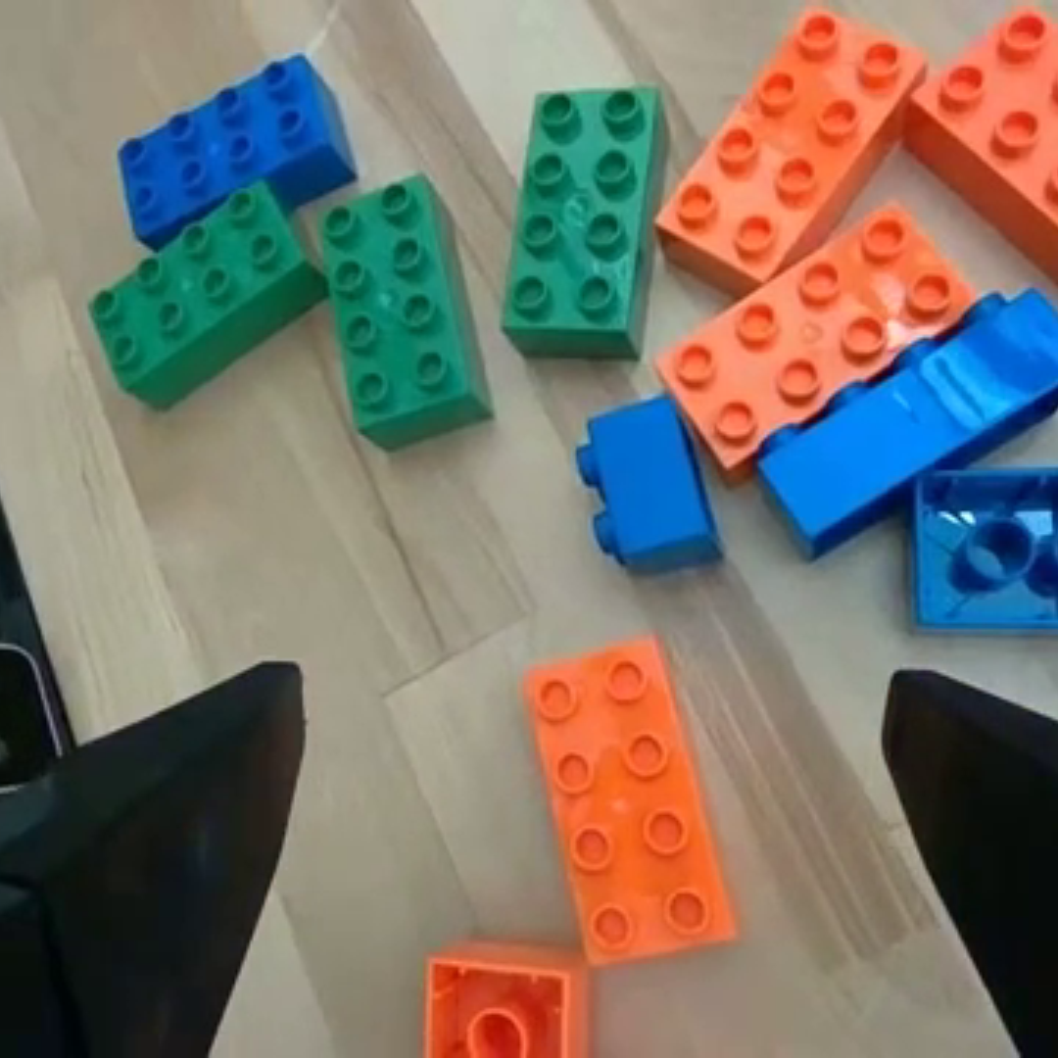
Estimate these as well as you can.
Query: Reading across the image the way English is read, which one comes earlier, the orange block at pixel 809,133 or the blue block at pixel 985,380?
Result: the orange block
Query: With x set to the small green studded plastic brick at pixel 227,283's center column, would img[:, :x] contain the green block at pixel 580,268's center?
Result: no
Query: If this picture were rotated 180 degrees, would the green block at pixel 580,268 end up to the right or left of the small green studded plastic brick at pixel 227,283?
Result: left
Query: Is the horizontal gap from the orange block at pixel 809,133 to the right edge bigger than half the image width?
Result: no
